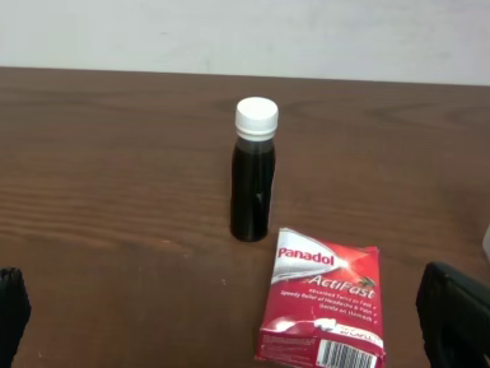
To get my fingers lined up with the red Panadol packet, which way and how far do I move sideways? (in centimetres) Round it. 6 cm right
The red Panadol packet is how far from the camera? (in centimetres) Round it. 23 cm
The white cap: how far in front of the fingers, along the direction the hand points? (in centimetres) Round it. 20 cm
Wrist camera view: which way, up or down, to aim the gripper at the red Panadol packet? down
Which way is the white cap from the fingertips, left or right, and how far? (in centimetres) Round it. 3 cm right
